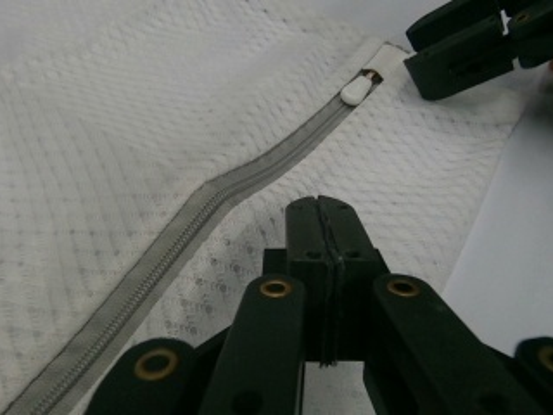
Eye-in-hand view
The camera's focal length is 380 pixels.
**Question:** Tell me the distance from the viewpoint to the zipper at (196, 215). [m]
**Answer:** Somewhere near 0.126 m.

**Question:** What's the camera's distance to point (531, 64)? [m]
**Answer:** I'd estimate 0.154 m.

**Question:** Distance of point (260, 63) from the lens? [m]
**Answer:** I'd say 0.188 m.

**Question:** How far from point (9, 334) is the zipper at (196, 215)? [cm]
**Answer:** Looks like 6.2 cm.

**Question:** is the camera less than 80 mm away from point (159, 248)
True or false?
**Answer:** false

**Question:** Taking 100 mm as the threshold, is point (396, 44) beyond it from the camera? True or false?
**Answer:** true

